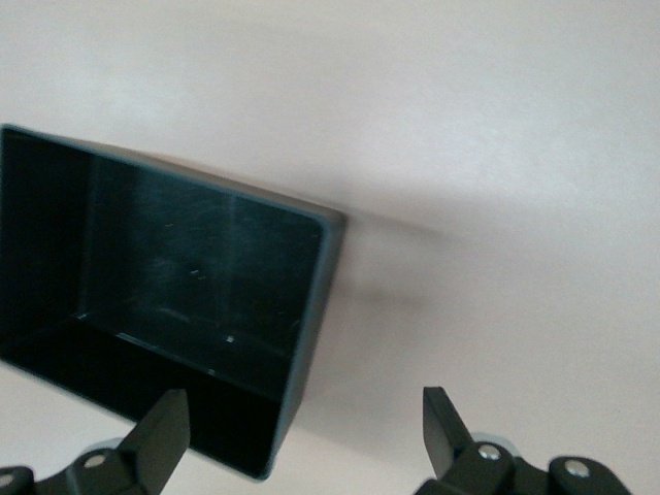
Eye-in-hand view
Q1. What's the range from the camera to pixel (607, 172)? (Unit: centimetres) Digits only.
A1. 31.6

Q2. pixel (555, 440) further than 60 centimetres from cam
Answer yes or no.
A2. No.

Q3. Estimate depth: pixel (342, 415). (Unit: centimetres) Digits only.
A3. 42.3

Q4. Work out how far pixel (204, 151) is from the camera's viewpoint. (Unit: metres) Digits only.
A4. 0.412

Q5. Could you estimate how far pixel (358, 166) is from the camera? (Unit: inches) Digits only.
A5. 14.6

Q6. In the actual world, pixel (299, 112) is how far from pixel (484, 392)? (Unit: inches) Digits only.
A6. 12.5

